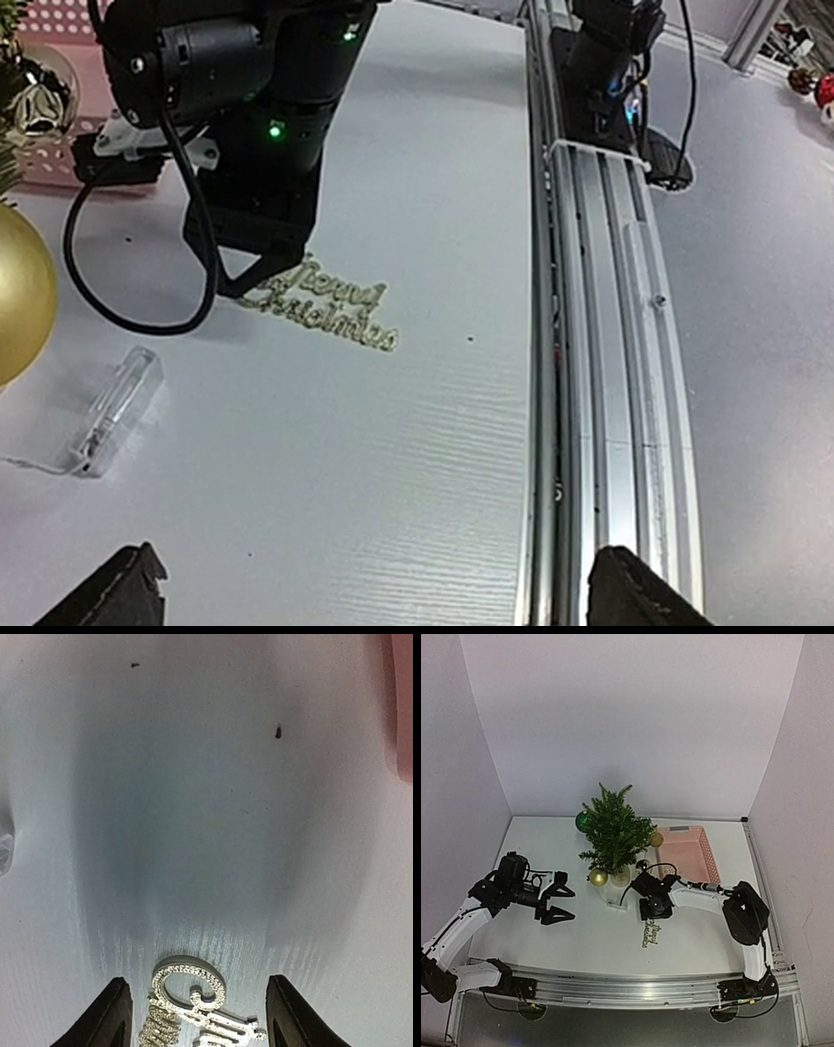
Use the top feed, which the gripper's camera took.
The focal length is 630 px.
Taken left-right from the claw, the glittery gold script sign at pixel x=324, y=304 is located 3.8 centimetres to the left.
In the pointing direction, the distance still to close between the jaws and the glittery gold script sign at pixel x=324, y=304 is 31.1 centimetres.
